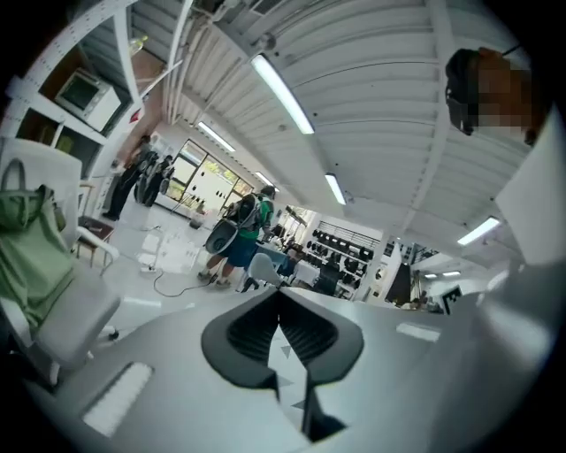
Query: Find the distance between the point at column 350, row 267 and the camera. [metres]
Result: 3.68 meters
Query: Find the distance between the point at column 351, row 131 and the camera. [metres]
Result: 1.65 meters
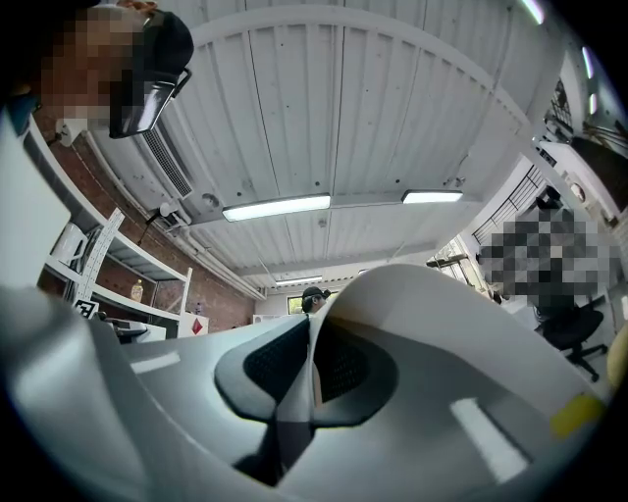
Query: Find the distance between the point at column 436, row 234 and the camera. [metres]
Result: 3.37 meters
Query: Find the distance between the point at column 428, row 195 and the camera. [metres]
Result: 1.66 meters
